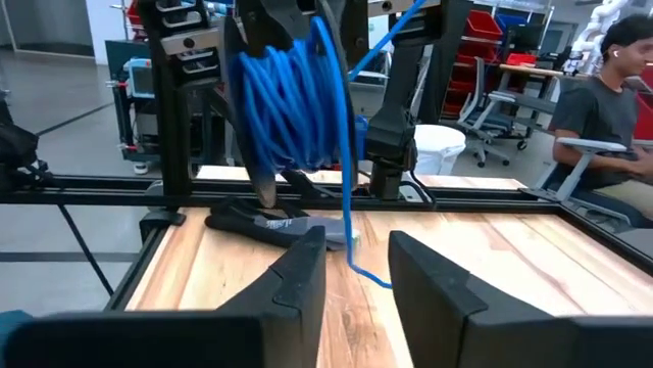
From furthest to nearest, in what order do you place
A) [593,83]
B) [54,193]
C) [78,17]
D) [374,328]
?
[78,17] → [593,83] → [54,193] → [374,328]

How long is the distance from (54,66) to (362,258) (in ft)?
22.107

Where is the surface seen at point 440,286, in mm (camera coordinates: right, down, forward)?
(23, 20, 67)

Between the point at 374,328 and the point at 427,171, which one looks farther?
the point at 427,171

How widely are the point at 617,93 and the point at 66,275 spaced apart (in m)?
2.605

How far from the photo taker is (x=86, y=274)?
1383 mm

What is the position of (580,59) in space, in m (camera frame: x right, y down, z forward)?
(2.132, -1.065, 2.768)

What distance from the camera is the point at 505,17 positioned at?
420.6cm

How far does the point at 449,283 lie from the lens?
68 millimetres

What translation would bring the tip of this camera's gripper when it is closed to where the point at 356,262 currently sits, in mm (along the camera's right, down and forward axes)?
(29, 86, 346)

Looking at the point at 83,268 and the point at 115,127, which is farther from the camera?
the point at 115,127

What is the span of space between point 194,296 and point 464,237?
0.414 metres

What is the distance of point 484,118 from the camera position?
3.270 m

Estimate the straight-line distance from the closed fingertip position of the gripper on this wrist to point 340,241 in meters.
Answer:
0.360

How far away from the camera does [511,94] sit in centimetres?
345.4

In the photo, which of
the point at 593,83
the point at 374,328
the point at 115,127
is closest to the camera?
the point at 374,328

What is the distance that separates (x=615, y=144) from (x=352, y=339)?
5.472ft

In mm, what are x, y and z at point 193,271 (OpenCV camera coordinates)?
(-165, 104, 403)

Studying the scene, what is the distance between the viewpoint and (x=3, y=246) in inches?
58.36

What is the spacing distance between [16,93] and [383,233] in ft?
16.492

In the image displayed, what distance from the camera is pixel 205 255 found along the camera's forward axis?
0.434 meters

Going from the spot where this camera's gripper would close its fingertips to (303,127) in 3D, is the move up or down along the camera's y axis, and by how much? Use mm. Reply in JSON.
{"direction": "up", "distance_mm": 36}

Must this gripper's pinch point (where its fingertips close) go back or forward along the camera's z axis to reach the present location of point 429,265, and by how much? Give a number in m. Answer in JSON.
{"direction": "back", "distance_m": 0.033}

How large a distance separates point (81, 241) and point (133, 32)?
3654 millimetres

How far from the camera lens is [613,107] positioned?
152.8cm

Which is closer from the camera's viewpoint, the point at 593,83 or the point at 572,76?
the point at 593,83

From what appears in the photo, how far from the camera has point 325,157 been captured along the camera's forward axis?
0.105 meters
